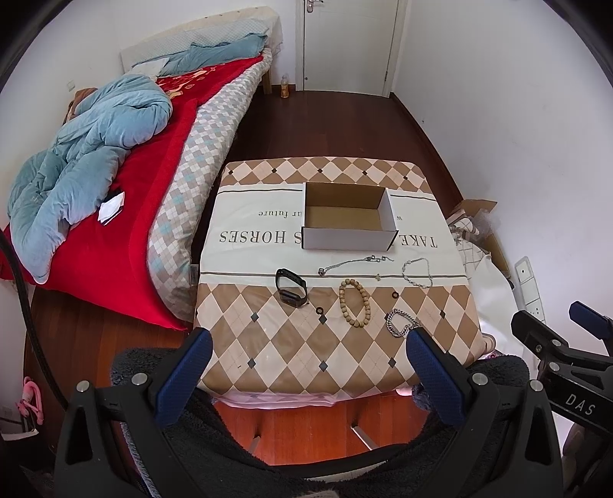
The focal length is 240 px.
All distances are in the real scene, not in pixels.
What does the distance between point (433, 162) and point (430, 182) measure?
0.794ft

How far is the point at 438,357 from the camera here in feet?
0.270

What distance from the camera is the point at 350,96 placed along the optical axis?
72.63 inches

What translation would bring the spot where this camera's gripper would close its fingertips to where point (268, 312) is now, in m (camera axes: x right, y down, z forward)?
(-0.070, 0.059, 0.277)

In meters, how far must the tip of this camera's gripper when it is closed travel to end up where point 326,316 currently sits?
0.286

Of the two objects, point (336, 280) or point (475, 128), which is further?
point (475, 128)

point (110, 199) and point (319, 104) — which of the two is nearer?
point (110, 199)

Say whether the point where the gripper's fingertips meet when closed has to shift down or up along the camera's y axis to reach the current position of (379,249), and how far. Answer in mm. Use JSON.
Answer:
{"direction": "up", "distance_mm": 55}

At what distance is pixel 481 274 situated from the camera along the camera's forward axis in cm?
72.0

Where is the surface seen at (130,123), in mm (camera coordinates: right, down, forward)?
(-582, -447, 506)

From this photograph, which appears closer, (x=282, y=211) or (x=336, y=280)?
(x=336, y=280)

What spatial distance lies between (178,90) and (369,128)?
1.348 meters

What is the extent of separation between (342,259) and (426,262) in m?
0.190

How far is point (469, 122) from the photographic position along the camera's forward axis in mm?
886

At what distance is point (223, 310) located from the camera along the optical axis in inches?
15.98

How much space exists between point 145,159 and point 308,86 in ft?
6.385

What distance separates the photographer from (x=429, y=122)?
1.324m

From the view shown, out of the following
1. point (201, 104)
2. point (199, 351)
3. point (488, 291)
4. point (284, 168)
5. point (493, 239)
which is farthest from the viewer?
point (493, 239)

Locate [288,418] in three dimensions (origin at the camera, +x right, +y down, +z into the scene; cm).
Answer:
(-6.8, 53.5, 66.5)

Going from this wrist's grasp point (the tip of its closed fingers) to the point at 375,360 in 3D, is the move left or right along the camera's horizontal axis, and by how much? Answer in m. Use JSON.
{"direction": "right", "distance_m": 0.116}

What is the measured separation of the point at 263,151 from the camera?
1343mm

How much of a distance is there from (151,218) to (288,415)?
2.371 feet

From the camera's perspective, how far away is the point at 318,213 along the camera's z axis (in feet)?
1.698

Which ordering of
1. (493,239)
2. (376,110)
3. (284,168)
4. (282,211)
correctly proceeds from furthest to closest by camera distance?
(376,110) > (493,239) > (284,168) > (282,211)

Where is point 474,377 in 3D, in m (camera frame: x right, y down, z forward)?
(0.063, 0.045, 0.065)

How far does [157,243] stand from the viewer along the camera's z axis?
1.478ft

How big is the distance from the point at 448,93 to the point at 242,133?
1424 millimetres
